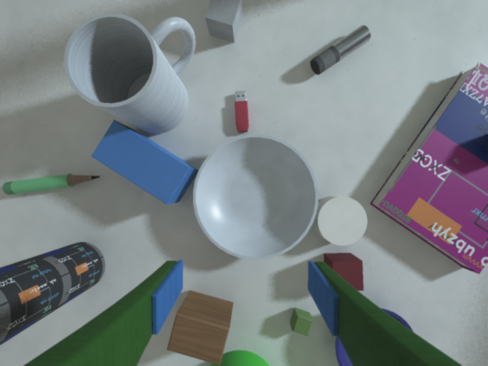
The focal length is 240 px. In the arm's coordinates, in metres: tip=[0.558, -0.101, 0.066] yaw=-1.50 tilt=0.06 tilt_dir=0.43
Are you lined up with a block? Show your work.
Block: at (201, 327)
Where the gripper would land: (248, 227)
Error right in the picture ≈ -0.042 m
Error up in the picture ≈ -0.084 m
Picture right, in the arm's axes = (cos(yaw), sin(yaw)) = (cos(-1.50), sin(-1.50)) = (0.071, -0.997)
Picture up, in the arm's axes = (-sin(yaw), cos(yaw)) = (0.997, 0.071)
Move = error right × picture right + error up × picture up = -0.042 × (0.071, -0.997) + (-0.084) × (0.997, 0.071) = (-0.087, 0.036) m
Goal = tip + move = (0.558, -0.101) + (-0.087, 0.036) = (0.471, -0.065) m
Distance to move = √((-0.087)² + 0.036²) = 0.094 m
Lined up (within 0.02 m)? 0.094 ≥ 0.02, so no
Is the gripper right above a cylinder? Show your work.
Cylinder: at (340, 219)
Where the gripper would land: (248, 227)
Error right in the picture ≈ 0.094 m
Error up in the picture ≈ 0.012 m
Picture right, in the arm's axes = (cos(yaw), sin(yaw)) = (cos(-1.50), sin(-1.50)) = (0.071, -0.997)
Picture up, in the arm's axes = (-sin(yaw), cos(yaw)) = (0.997, 0.071)
Move = error right × picture right + error up × picture up = 0.094 × (0.071, -0.997) + 0.012 × (0.997, 0.071) = (0.019, -0.093) m
Goal = tip + move = (0.558, -0.101) + (0.019, -0.093) = (0.577, -0.194) m
Distance to move = √(0.019² + (-0.093)²) = 0.095 m
Lined up (within 0.02 m)? 0.095 ≥ 0.02, so no
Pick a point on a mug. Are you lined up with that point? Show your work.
Mug: at (125, 66)
Where the gripper would land: (248, 227)
Error right in the picture ≈ -0.126 m
Error up in the picture ≈ 0.169 m
Picture right, in the arm's axes = (cos(yaw), sin(yaw)) = (cos(-1.50), sin(-1.50)) = (0.071, -0.997)
Picture up, in the arm's axes = (-sin(yaw), cos(yaw)) = (0.997, 0.071)
Move = error right × picture right + error up × picture up = -0.126 × (0.071, -0.997) + 0.169 × (0.997, 0.071) = (0.160, 0.138) m
Goal = tip + move = (0.558, -0.101) + (0.160, 0.138) = (0.718, 0.037) m
Distance to move = √(0.160² + 0.138²) = 0.211 m
Lined up (within 0.02 m)? 0.211 ≥ 0.02, so no
